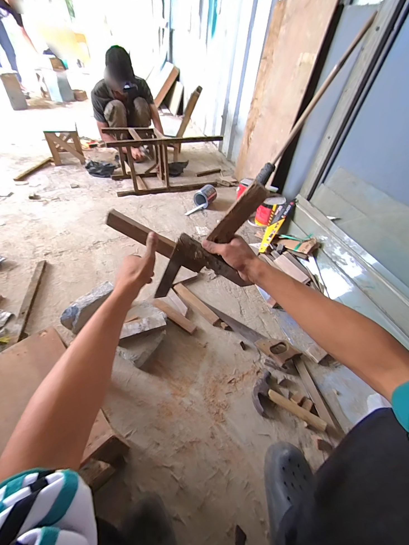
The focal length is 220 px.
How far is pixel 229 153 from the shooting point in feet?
7.033

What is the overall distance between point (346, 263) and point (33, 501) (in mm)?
1112

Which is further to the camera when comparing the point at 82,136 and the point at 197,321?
the point at 82,136

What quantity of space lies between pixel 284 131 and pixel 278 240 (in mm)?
623

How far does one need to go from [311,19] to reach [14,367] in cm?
171.1

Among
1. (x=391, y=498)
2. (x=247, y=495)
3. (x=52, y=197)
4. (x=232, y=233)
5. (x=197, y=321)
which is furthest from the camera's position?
(x=52, y=197)

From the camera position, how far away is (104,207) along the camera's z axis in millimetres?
1372

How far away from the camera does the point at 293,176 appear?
4.376ft

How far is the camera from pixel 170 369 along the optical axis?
0.743 metres

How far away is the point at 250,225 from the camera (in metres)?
1.381

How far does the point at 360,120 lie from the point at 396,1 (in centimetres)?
50.6

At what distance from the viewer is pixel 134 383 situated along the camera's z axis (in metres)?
0.702

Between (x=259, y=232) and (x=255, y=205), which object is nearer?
(x=255, y=205)

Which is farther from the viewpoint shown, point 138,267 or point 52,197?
point 52,197

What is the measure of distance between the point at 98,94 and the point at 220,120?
1.107 m

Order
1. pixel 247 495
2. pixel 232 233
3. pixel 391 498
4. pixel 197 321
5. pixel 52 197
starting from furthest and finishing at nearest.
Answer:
pixel 52 197
pixel 197 321
pixel 247 495
pixel 232 233
pixel 391 498

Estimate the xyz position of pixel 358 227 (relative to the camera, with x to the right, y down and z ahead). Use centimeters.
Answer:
(67.5, -19.6, 97.2)

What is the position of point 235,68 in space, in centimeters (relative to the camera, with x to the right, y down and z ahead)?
(25.3, -167.1, 181.6)

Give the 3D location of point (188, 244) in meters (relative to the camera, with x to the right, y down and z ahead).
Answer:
(-0.033, -0.058, 0.462)

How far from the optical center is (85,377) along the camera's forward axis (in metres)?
0.267

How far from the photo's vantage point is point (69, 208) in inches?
53.30

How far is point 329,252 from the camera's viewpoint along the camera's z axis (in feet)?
3.372

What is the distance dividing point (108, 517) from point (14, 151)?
8.437ft
